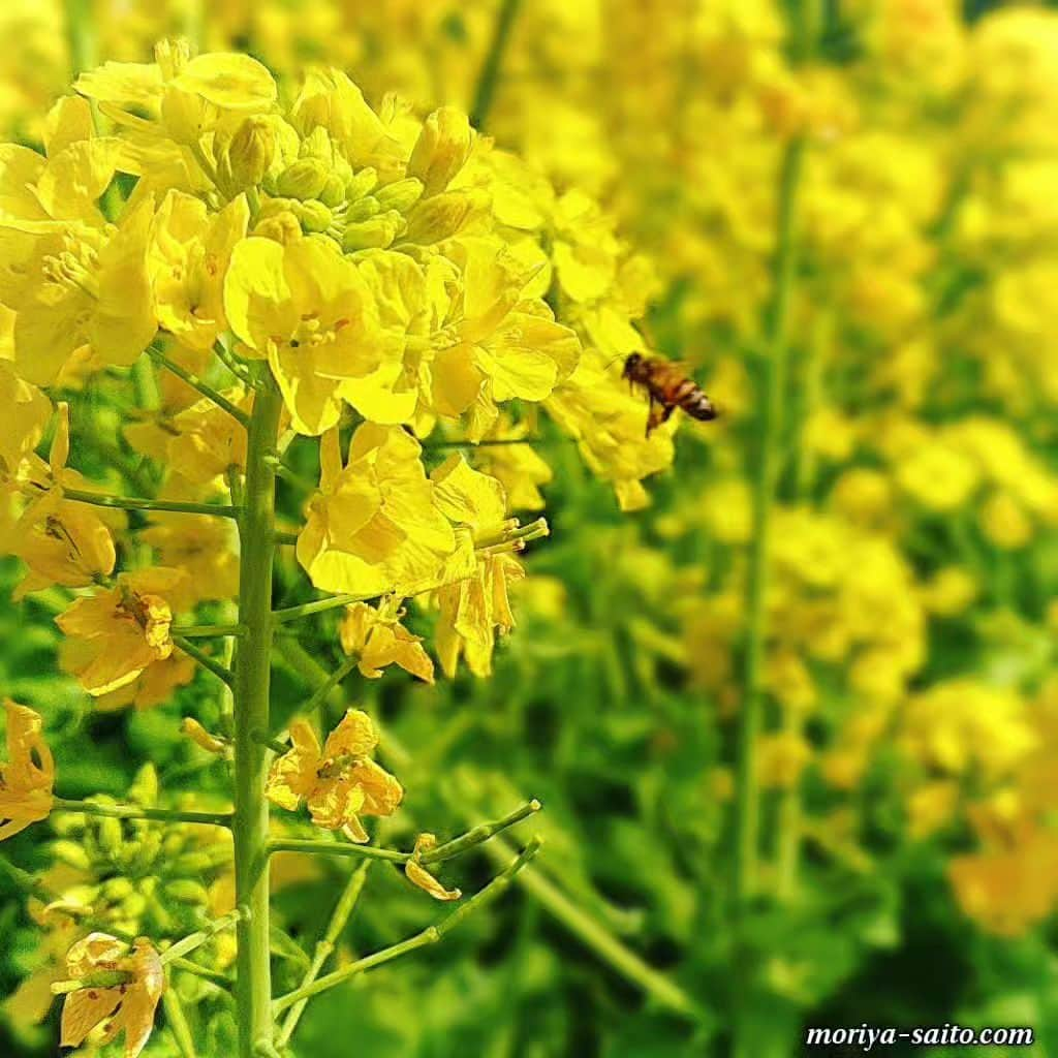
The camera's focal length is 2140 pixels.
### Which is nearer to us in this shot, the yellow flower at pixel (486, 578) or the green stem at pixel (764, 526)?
The yellow flower is nearer.

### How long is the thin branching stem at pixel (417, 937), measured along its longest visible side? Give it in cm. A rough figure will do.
I make the thin branching stem at pixel (417, 937) about 3 cm.

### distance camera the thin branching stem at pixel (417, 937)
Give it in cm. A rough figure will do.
Roughly 19 cm.

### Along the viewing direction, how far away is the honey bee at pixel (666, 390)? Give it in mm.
That's 242 mm.

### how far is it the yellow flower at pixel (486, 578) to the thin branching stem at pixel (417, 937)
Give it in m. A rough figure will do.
I get 0.03 m.

